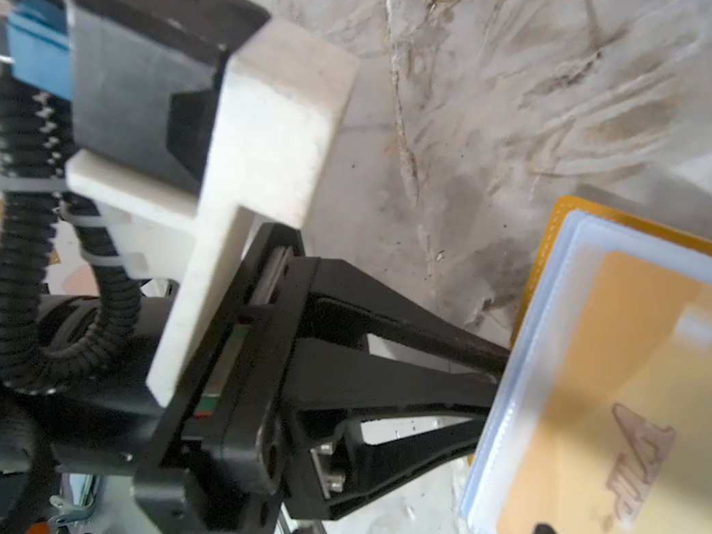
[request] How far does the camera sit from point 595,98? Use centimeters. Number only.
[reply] 14.7
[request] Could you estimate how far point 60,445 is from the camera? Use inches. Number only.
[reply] 5.8
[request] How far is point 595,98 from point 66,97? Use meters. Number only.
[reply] 0.145
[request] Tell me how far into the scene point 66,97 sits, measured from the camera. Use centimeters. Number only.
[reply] 9.4
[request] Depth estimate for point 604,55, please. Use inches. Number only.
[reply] 5.8
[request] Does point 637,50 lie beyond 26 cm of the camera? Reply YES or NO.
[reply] NO
